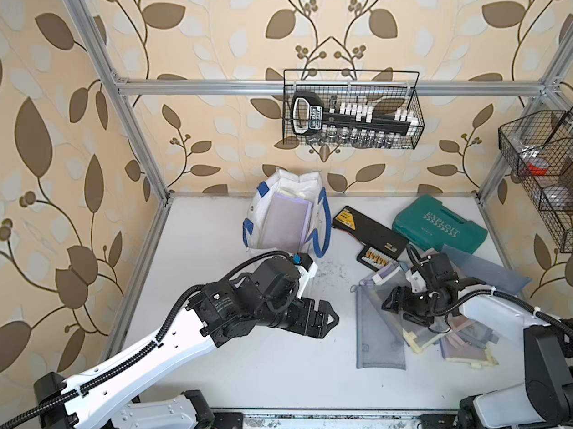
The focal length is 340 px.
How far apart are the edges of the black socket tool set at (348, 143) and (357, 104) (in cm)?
10.5
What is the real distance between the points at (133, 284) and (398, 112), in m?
0.926
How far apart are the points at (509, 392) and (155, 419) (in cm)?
58.9
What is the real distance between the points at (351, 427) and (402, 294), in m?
0.327
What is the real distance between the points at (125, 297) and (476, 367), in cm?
100.0
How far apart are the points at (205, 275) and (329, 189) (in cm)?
75.9
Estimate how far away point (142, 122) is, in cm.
104.9
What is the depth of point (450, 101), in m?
0.984
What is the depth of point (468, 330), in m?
0.878
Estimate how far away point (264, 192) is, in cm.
95.7
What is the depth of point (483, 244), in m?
1.074
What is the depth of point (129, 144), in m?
1.069
